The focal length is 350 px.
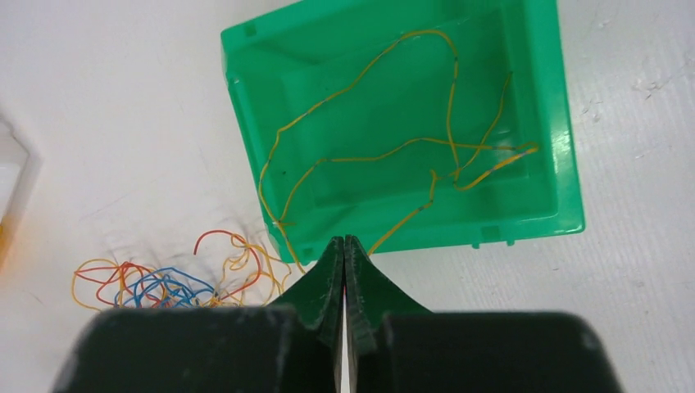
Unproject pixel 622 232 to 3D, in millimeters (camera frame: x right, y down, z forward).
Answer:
(158, 19, 202)

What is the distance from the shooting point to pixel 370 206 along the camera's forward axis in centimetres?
23.7

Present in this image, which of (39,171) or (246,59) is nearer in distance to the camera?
(246,59)

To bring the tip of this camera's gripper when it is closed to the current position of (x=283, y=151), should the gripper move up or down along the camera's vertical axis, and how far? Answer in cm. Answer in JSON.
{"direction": "up", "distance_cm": 4.9}

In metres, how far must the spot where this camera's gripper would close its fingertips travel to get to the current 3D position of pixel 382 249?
0.029

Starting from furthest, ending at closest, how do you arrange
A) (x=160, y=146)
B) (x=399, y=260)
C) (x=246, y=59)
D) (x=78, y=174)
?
(x=78, y=174) → (x=160, y=146) → (x=399, y=260) → (x=246, y=59)

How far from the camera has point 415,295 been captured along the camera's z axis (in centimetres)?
25.7

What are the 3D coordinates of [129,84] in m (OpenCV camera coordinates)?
(-0.189, -0.099, 0.302)

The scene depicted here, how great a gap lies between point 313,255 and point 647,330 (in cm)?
20.4

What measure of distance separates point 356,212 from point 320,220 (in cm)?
2.4

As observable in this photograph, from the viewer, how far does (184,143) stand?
0.972 ft

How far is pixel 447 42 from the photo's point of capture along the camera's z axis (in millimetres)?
209

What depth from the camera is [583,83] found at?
0.192 metres

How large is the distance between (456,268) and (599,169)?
0.338 feet

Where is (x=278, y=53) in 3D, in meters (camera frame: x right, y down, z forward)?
(-0.039, -0.081, 0.195)

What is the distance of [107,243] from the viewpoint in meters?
0.361

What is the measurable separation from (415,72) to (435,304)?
6.25 inches

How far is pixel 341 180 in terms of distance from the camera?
0.826 feet

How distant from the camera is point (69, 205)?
36.8cm

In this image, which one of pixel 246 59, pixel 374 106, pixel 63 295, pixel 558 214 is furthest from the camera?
pixel 63 295

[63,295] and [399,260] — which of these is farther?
[63,295]

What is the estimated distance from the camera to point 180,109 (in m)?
0.290

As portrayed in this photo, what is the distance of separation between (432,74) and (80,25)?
30.8 centimetres

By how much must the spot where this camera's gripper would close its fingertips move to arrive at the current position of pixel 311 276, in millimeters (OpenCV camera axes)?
(-9, 3, -53)

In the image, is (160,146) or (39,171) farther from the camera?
(39,171)

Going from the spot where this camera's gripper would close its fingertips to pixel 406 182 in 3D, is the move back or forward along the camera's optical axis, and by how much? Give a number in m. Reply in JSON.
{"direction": "forward", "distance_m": 0.086}

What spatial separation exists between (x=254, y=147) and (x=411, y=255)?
0.424ft
